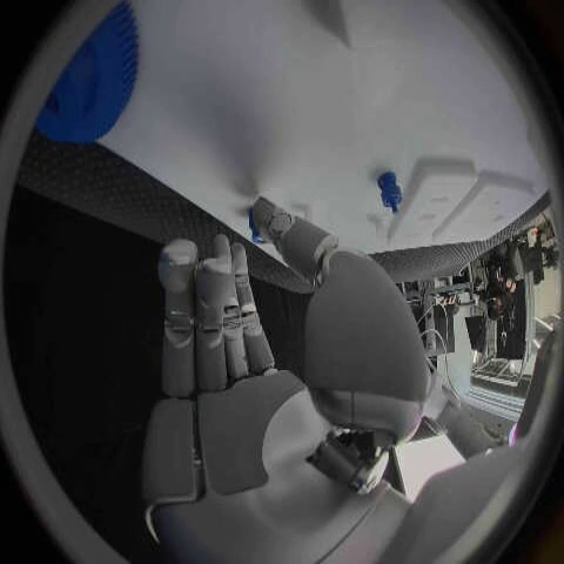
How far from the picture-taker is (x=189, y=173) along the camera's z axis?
0.083 metres

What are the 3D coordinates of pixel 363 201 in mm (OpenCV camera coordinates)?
(70, -52, 112)

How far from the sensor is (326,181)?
9.7cm

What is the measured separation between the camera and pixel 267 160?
0.082 m

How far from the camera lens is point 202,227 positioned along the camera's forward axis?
0.150 metres

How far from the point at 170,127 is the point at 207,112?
2.0 cm

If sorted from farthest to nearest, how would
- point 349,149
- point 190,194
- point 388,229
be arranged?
point 388,229
point 190,194
point 349,149

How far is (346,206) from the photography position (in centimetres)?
12.1

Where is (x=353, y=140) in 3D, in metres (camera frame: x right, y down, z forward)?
(0.040, -0.059, 0.066)

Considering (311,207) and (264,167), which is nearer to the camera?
(264,167)

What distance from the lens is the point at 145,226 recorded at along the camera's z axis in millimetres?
131

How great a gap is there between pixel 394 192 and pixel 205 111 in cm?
11.0

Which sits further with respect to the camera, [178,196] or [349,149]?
[178,196]

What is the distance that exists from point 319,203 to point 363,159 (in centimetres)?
4.8

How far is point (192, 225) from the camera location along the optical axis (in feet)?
0.470

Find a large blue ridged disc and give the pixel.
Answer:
(93, 74)

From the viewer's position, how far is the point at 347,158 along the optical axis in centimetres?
7.7

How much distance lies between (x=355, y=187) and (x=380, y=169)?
0.021 meters
